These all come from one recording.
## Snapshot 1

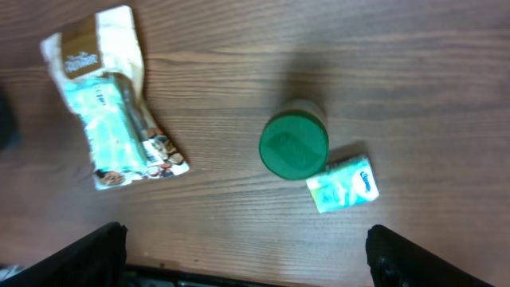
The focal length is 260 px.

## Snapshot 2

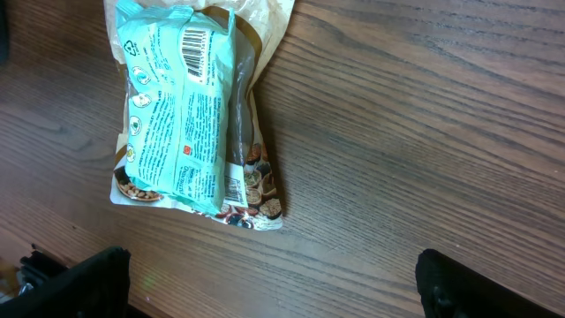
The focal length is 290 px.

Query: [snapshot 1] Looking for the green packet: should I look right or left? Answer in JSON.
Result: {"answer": "right"}
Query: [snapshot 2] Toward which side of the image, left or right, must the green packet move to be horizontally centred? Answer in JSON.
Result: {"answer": "right"}
